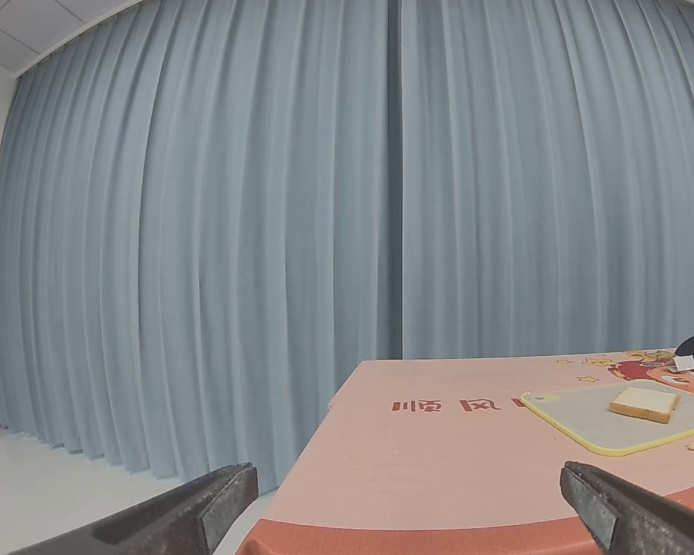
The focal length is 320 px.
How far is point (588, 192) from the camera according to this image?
1.11m

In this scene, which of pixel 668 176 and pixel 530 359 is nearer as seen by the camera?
pixel 530 359

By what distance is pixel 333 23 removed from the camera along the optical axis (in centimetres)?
133.9

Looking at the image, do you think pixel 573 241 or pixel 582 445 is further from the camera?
pixel 573 241

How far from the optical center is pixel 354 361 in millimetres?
1220

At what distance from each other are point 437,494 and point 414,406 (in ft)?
0.66

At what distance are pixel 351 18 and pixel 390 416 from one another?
1.72 metres

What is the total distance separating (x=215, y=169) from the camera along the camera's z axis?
4.597 feet

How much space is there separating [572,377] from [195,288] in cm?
139.1

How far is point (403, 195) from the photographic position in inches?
47.26

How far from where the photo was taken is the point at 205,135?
139.9 centimetres

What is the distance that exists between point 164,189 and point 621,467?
1.76 m

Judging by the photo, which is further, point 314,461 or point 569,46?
point 569,46

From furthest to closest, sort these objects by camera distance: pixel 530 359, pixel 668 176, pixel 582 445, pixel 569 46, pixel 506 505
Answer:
pixel 569 46 → pixel 668 176 → pixel 530 359 → pixel 582 445 → pixel 506 505

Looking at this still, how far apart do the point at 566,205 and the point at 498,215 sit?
30.4 centimetres

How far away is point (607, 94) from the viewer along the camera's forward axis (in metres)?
1.11

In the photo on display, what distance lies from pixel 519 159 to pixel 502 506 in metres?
1.34

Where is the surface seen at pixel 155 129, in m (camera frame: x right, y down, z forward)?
(-0.982, -0.757, 1.483)

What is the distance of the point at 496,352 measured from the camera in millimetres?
1142

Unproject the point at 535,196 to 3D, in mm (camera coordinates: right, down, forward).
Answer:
(748, -346, 1160)

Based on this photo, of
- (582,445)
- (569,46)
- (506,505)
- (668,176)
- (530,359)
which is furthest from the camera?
(569,46)

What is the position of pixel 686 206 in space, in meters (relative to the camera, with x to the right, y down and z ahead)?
(1.572, -0.394, 1.010)

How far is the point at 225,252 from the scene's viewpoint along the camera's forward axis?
1375 millimetres
